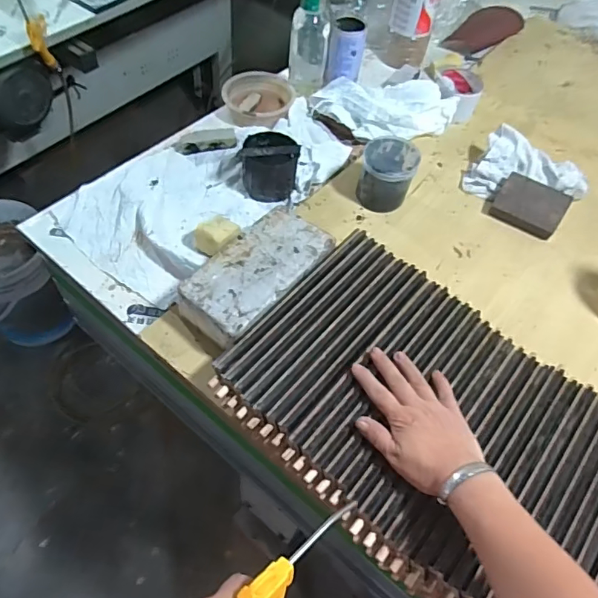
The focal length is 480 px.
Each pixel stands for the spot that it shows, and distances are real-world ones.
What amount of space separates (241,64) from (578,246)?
1.677m

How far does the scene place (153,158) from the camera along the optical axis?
83.3 cm

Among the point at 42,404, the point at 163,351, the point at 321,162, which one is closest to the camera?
the point at 163,351

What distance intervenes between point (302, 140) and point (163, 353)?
0.472 metres

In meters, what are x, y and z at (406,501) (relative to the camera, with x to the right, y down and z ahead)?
(0.105, 0.204, 0.471)

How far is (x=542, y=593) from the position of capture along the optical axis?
1.027 ft

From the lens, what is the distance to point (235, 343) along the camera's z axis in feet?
1.831

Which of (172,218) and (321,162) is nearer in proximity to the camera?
(172,218)

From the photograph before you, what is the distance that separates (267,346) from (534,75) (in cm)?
85.5

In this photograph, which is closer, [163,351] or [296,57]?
[163,351]

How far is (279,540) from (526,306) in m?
0.844

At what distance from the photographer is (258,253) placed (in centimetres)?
62.4

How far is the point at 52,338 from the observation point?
1.585m

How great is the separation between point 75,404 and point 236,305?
1154 millimetres

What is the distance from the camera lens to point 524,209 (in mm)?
772

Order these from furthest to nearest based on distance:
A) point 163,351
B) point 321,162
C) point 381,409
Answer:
point 321,162 → point 163,351 → point 381,409

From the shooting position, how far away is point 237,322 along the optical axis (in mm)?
563

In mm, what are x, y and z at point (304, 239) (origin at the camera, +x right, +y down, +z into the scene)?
(4, -74, 646)

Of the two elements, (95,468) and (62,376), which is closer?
(95,468)

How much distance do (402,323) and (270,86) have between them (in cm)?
57.0

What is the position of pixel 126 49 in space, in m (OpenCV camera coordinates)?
(-0.575, -0.809, 1.661)

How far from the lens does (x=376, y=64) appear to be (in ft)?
3.478

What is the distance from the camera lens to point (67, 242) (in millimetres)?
707
